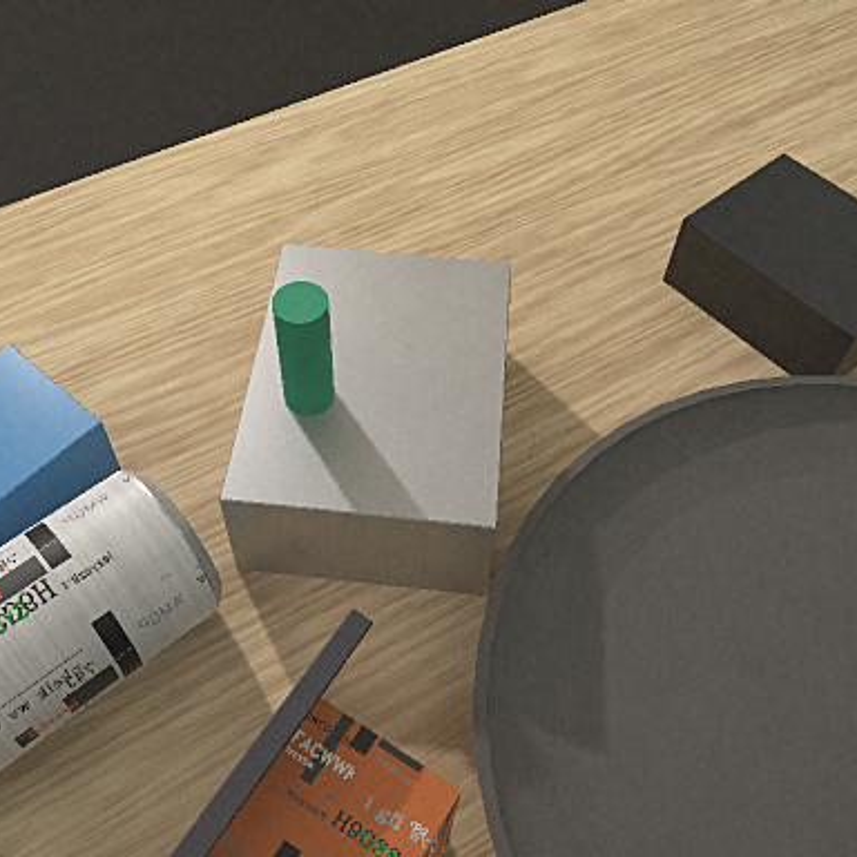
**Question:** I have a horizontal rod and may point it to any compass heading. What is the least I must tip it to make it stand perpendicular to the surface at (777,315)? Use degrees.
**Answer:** 0

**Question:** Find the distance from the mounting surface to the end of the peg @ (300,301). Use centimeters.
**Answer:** 4.4

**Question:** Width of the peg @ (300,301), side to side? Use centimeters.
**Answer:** 1.6

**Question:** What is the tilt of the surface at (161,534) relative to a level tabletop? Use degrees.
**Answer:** 25

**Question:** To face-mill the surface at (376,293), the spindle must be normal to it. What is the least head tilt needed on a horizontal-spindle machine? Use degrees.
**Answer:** 90

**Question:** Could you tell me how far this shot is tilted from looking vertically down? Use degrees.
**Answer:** 35

